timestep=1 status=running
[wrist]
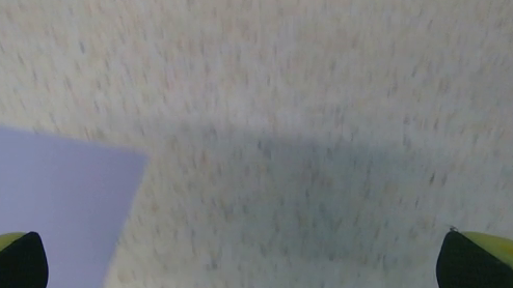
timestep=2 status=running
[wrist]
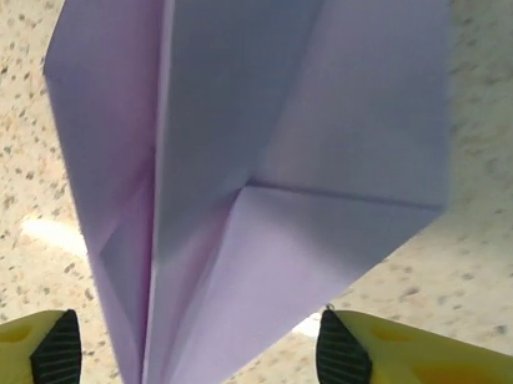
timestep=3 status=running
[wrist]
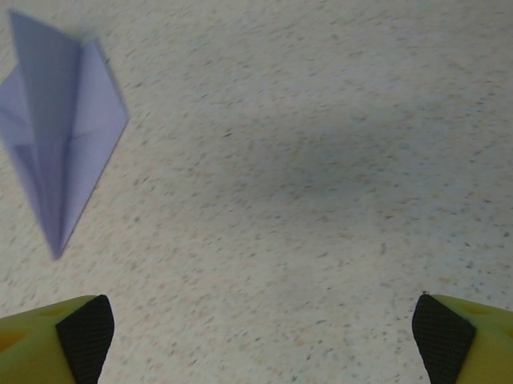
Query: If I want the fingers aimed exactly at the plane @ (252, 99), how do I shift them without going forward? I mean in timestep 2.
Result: 0.015 m right and 0.025 m up in the gripper frame.
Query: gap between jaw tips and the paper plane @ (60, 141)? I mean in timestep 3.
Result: The paper plane @ (60, 141) is 0.254 m away.
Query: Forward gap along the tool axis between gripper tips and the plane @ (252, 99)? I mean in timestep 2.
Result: About 0.062 m.
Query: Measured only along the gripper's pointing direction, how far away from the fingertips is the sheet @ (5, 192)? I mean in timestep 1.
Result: Around 0.110 m forward.
